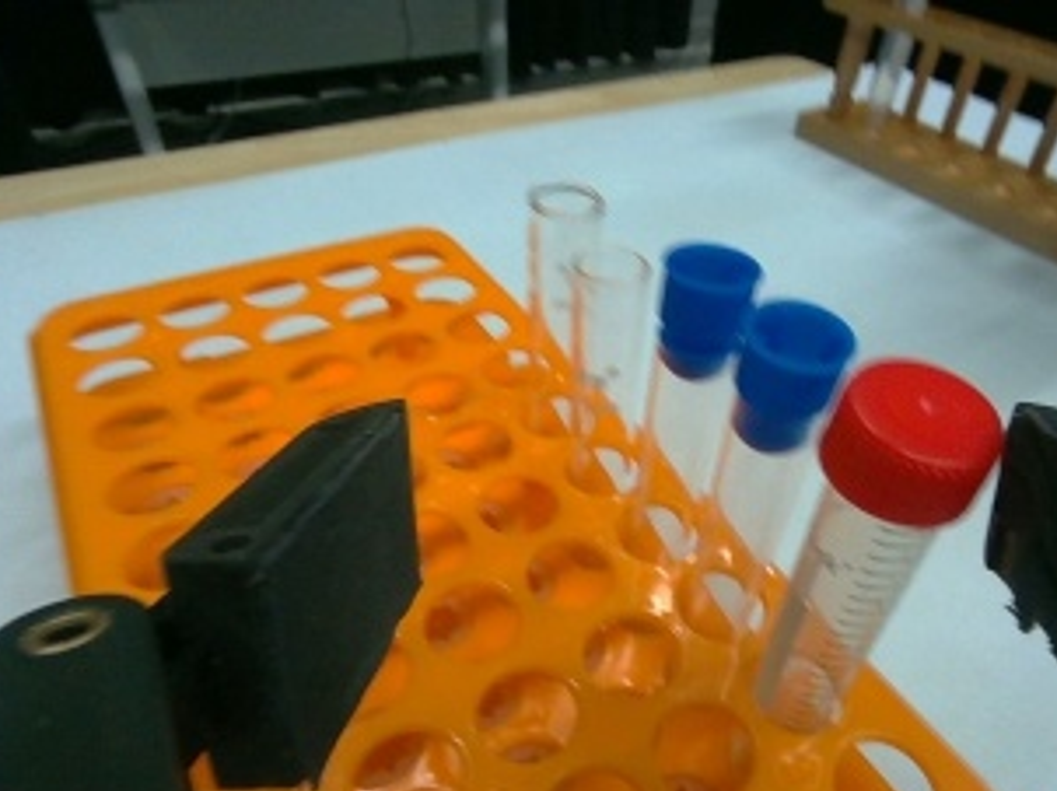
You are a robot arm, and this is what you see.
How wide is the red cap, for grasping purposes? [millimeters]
18 millimeters
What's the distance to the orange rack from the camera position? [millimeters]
137 millimeters
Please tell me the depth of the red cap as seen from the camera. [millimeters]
88 millimeters
